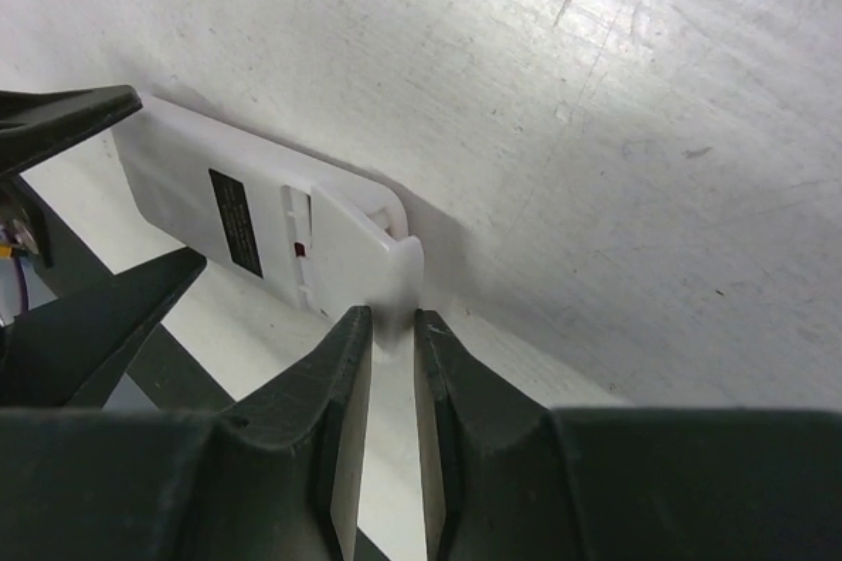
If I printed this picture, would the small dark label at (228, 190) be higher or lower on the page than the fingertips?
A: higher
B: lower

A

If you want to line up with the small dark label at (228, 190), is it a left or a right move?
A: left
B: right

A

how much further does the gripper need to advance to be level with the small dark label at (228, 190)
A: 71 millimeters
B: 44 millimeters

B

